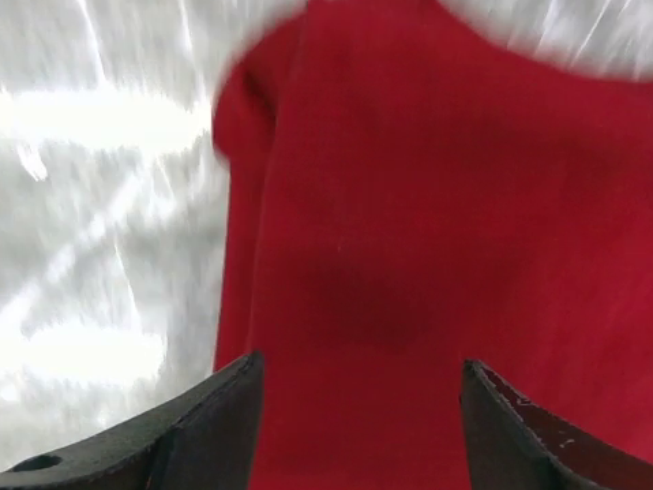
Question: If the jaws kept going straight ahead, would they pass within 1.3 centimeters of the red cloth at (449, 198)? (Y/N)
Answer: N.

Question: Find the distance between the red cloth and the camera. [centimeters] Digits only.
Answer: 20.0

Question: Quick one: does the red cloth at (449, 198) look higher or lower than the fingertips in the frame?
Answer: Higher.

